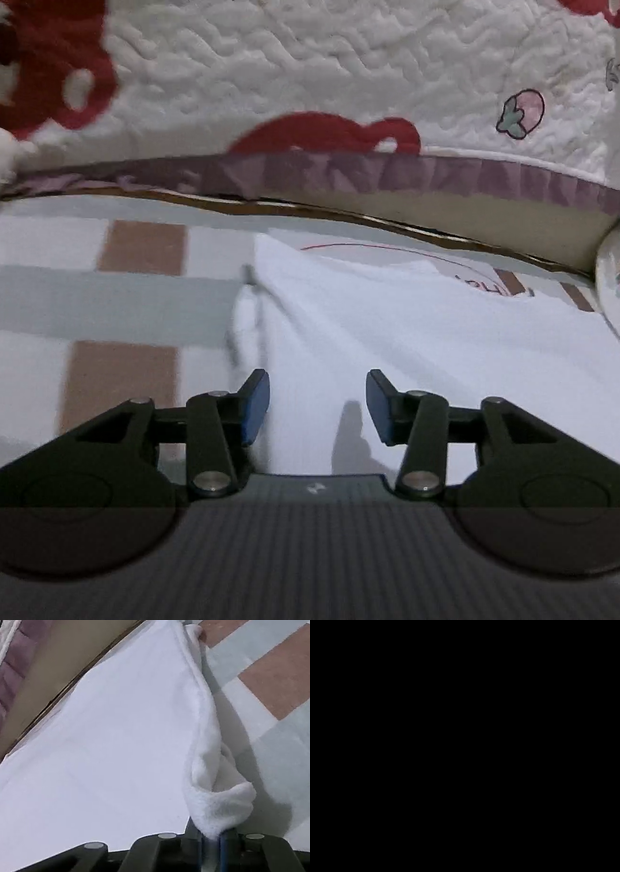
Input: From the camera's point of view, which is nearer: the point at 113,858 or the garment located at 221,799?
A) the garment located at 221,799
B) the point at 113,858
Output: B
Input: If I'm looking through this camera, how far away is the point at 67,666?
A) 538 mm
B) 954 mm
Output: A
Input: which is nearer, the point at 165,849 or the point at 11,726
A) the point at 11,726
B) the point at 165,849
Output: B
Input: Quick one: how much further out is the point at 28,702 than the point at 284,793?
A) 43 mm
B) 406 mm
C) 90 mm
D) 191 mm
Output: B
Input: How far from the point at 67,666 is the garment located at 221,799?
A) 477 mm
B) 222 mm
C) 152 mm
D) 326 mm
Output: A
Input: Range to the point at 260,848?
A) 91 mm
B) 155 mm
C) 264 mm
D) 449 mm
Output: A
